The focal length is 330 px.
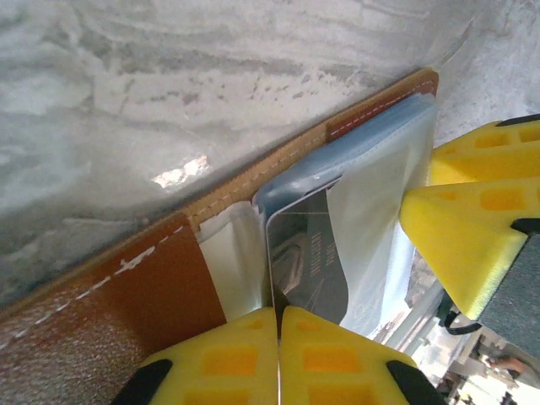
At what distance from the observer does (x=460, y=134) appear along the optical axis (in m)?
0.171

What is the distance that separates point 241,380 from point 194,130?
0.148 ft

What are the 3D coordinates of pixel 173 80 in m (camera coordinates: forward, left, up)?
(0.054, 0.017, 0.020)

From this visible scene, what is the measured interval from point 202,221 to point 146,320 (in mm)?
22

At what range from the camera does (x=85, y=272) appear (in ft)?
0.175

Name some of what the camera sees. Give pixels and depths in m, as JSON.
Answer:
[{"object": "black credit card", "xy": [311, 254], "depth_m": 0.089}]

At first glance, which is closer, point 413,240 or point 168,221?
point 168,221

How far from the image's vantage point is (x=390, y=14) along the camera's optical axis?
0.088 m

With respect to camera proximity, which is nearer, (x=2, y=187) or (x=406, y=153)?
(x=2, y=187)

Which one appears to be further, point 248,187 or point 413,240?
point 413,240

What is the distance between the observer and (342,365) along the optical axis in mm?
68

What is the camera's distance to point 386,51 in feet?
0.308

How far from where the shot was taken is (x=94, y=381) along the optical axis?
61 millimetres

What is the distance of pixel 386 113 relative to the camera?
99 millimetres

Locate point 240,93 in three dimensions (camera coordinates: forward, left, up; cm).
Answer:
(6.4, 0.7, 2.1)

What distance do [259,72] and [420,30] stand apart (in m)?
0.068

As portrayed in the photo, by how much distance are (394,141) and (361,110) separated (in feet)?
0.042

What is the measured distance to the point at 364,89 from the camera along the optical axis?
0.307 ft
